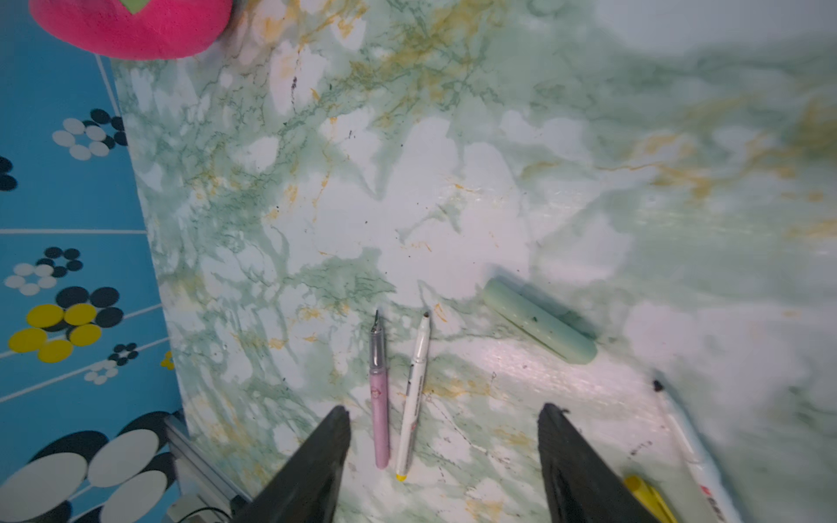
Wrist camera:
Is the pale green cap seen at (539, 326) right of the gripper or left of it? -> right
